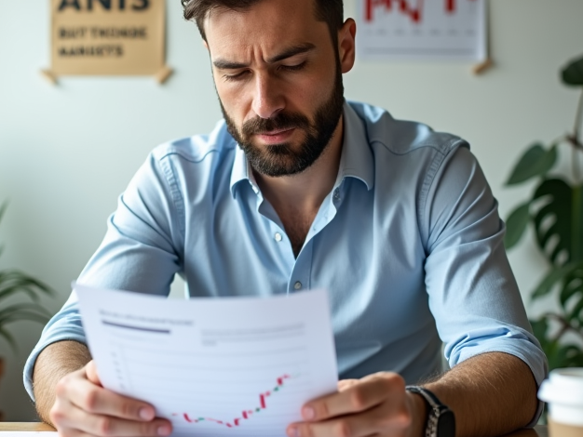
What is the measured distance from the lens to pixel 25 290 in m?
2.88

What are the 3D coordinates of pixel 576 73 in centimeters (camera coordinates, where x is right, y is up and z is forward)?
(93, 48, 277)

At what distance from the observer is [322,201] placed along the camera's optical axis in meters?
1.56

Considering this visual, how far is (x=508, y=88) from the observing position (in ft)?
9.78

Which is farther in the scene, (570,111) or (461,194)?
(570,111)

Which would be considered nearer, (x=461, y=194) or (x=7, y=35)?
(x=461, y=194)

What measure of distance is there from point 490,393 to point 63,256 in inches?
82.4

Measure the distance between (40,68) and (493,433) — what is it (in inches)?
90.1

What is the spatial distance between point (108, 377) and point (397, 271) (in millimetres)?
695

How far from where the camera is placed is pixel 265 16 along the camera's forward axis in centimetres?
143

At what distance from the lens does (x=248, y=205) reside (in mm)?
1543

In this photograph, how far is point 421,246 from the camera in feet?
4.87

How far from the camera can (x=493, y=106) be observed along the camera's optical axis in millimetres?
2974

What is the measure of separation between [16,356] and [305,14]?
1.95 m

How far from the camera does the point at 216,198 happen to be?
5.10 ft

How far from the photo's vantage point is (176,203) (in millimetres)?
1541

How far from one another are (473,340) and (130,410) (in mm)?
608

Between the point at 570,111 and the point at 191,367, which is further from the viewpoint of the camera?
the point at 570,111

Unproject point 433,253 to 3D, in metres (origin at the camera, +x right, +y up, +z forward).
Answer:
(0.25, -0.06, 1.45)

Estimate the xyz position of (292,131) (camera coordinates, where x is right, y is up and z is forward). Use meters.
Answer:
(0.00, 0.16, 1.47)

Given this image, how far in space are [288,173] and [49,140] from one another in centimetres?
165

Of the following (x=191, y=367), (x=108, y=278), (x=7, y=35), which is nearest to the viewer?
(x=191, y=367)

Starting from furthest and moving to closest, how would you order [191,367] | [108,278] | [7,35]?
1. [7,35]
2. [108,278]
3. [191,367]
